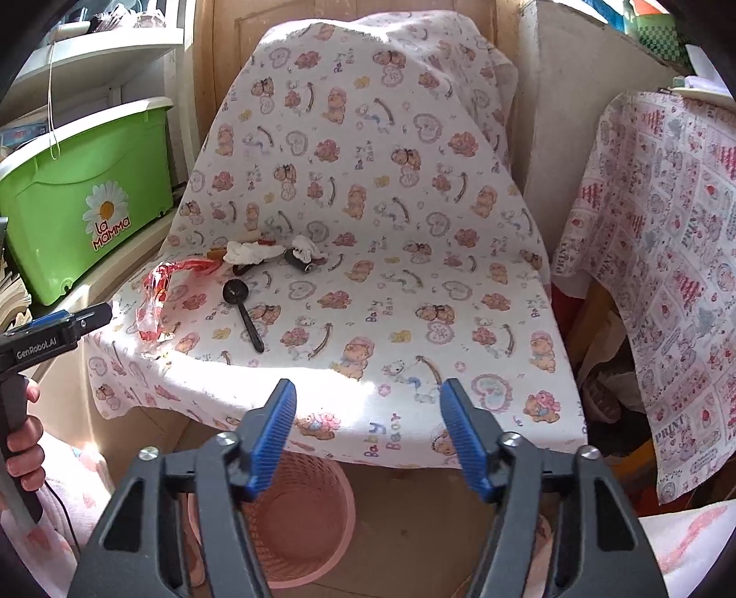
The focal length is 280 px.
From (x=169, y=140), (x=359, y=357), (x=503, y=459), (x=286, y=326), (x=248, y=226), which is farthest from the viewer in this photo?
(x=169, y=140)

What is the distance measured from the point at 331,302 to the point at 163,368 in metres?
0.182

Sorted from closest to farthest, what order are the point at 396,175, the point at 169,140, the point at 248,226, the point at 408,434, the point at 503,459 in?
1. the point at 503,459
2. the point at 408,434
3. the point at 396,175
4. the point at 248,226
5. the point at 169,140

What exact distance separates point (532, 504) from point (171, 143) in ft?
2.578

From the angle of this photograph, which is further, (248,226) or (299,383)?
(248,226)

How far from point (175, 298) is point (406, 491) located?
54.3 cm

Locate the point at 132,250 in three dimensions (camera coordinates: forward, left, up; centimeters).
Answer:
(37.9, 43.6, 11.1)

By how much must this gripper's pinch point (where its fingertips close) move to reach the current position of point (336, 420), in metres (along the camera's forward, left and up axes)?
(0.053, 0.023, -0.039)

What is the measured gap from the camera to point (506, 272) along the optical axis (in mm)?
324

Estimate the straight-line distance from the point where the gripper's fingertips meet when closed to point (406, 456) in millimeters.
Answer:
85

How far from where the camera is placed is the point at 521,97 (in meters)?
0.345

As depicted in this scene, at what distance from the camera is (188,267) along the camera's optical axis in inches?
10.38

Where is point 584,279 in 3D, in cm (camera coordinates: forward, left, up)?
(42.9, -41.9, 5.9)

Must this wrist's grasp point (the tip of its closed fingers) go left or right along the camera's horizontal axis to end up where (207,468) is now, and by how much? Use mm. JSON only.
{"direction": "left", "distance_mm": 43}

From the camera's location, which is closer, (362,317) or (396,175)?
(362,317)

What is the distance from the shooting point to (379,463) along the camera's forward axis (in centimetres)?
18.5

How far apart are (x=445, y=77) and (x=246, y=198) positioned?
0.329m

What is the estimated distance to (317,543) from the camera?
38.7 centimetres

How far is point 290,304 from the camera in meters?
0.280

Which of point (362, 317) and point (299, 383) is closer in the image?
point (299, 383)

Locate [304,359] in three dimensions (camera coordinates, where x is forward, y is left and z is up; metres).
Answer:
(0.224, 0.052, -0.041)

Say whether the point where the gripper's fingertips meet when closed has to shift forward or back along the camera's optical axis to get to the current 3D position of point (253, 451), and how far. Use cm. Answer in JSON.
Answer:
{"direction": "back", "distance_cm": 6.0}

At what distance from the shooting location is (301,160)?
332mm

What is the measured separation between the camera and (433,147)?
284mm

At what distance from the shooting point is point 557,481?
57mm

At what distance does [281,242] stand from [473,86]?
0.392 metres

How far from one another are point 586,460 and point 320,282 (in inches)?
11.44
